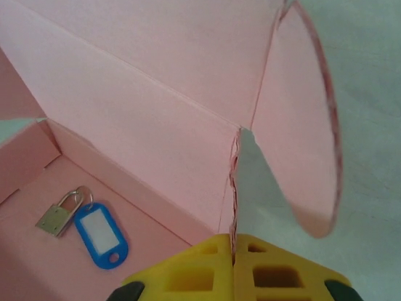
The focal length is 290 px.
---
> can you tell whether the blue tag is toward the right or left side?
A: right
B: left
B
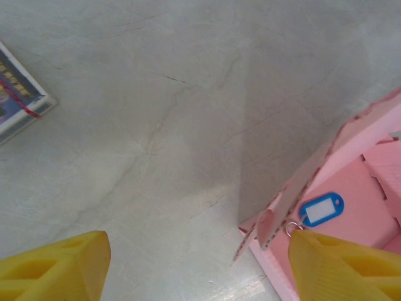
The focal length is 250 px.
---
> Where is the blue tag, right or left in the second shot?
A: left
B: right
B
